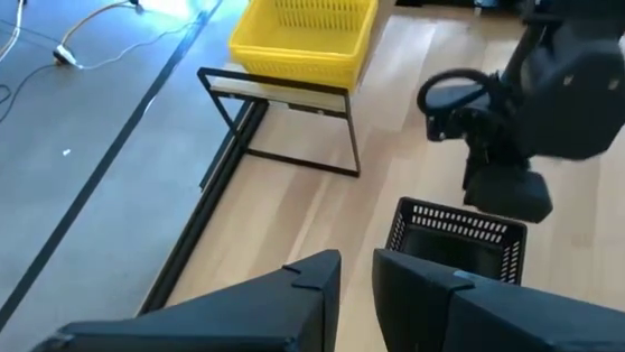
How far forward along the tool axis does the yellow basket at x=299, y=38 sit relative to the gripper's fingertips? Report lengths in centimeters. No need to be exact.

43

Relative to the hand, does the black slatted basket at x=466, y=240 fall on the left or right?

right

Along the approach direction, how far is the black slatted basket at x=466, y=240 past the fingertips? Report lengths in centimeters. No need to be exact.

35

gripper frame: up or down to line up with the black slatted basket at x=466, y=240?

down

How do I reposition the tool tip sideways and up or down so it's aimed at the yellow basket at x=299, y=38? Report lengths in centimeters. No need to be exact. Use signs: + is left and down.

4, -10

